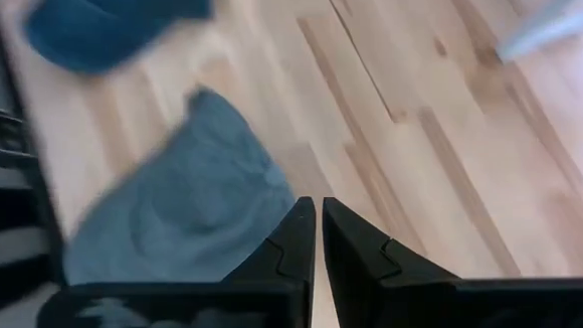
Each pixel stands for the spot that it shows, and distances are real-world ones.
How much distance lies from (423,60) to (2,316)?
0.518 metres

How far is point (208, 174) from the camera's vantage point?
0.275 metres

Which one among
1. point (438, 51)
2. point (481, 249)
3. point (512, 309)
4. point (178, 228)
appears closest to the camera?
point (512, 309)

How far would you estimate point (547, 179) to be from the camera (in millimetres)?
333

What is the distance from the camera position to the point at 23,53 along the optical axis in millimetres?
384

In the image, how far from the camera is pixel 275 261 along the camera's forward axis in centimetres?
6.5

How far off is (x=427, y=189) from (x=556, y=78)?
18.7 centimetres

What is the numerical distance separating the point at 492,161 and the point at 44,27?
0.490 metres

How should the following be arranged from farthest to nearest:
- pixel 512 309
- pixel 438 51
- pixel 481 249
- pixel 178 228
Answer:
pixel 438 51 > pixel 481 249 > pixel 178 228 > pixel 512 309

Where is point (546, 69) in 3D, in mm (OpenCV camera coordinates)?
(278, -102, 349)

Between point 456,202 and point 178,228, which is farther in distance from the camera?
point 456,202

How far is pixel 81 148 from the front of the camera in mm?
360

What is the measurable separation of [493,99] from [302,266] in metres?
0.371

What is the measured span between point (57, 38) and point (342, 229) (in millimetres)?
397

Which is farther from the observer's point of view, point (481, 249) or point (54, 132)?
point (54, 132)

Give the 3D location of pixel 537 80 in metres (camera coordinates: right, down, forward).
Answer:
(0.267, -0.090, 0.349)

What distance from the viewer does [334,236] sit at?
8.7cm

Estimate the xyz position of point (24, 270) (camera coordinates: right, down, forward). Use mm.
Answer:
(-279, 111, 342)

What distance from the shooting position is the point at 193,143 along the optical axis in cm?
27.5

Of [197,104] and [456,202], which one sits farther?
[456,202]

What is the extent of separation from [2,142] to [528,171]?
533 mm

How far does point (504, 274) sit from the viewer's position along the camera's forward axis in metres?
0.314

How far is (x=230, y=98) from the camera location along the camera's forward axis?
1.179 feet
